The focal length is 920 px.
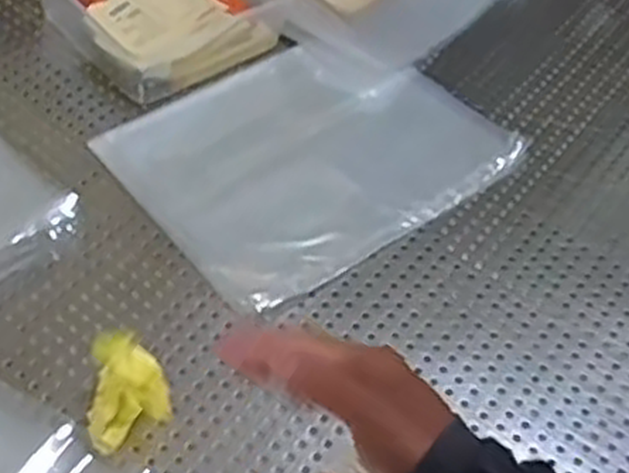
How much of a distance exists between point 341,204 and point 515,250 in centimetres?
15.0

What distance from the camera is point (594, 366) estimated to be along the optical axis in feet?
2.353

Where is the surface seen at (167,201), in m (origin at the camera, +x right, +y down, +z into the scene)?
(-0.122, -0.029, 0.751)

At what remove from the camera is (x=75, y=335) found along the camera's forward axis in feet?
2.211

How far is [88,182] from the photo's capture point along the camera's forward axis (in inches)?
29.71

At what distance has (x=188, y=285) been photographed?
0.704 meters

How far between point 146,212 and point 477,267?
273mm

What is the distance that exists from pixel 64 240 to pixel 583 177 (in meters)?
0.468

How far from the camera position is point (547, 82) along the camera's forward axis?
930 millimetres

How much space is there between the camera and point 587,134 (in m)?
0.899

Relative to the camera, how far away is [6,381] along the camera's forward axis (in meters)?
0.636

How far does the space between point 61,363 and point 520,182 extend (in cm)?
43.0

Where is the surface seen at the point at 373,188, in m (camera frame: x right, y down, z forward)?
(0.049, -0.040, 0.790)

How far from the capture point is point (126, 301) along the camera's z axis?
2.284 ft

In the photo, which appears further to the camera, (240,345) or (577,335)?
(577,335)

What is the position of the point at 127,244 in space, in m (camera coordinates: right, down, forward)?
(-0.149, 0.007, 0.723)

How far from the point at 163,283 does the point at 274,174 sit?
14.5 cm

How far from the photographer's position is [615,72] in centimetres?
96.2

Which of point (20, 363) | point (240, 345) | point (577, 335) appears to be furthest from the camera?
point (577, 335)

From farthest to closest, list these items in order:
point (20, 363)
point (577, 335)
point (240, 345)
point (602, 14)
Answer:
point (602, 14), point (577, 335), point (20, 363), point (240, 345)

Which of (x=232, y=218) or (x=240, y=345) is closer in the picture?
(x=240, y=345)

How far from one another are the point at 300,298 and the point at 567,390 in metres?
0.209
